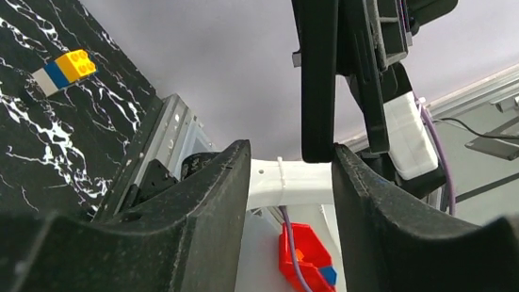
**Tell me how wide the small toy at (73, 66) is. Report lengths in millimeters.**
34 millimeters.

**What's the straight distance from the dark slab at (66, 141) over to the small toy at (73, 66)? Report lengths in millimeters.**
95 millimeters.

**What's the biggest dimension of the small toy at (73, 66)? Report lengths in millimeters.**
66 millimeters.

